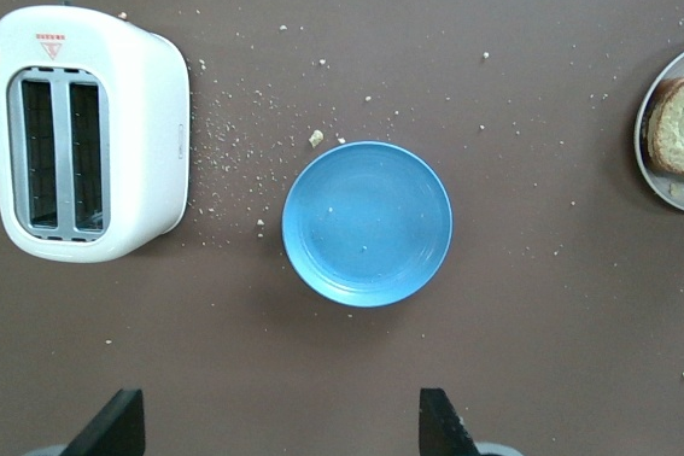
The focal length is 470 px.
Which vertical rule-of-thirds line is the white toaster farther from: right or left?
right
If only the left half of the picture were kept, would the white toaster be cropped out?
no
